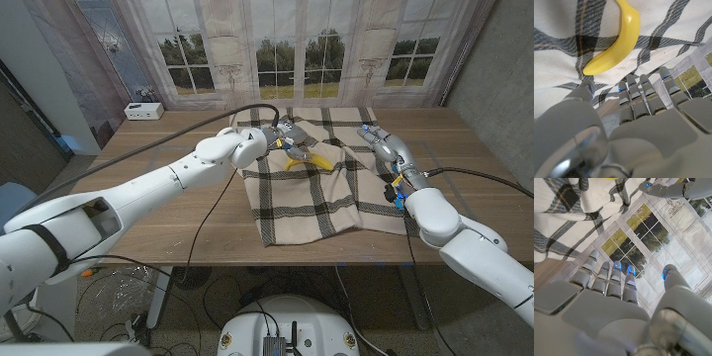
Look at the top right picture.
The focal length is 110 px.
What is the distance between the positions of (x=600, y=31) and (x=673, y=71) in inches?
16.82

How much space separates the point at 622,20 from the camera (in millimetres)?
180

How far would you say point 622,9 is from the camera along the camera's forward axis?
0.166 metres

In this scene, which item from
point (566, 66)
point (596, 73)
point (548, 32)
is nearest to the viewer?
point (548, 32)

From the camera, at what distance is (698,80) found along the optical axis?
430 millimetres

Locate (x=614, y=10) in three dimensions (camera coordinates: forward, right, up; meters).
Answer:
(0.170, -0.012, 0.109)

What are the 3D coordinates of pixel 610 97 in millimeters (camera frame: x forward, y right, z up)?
(511, -58, -37)

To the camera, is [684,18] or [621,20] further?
[684,18]

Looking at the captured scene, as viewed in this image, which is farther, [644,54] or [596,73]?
[644,54]

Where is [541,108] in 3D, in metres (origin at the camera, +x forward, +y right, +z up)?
(0.311, -0.217, -0.049)

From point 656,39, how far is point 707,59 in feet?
0.891

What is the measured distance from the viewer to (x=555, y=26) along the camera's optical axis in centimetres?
15.7

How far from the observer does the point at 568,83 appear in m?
0.265

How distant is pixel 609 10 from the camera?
0.167 meters

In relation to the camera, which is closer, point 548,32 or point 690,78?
point 548,32

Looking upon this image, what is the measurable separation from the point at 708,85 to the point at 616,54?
0.387 metres

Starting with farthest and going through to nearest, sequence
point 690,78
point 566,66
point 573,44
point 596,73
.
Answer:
1. point 690,78
2. point 596,73
3. point 566,66
4. point 573,44

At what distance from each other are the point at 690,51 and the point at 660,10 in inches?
11.25

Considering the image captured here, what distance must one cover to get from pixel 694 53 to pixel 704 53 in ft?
0.121

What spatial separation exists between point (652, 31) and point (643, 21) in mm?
47

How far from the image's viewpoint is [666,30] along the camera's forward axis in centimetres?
25.5

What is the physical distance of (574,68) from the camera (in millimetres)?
236

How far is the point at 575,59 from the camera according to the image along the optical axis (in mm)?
218
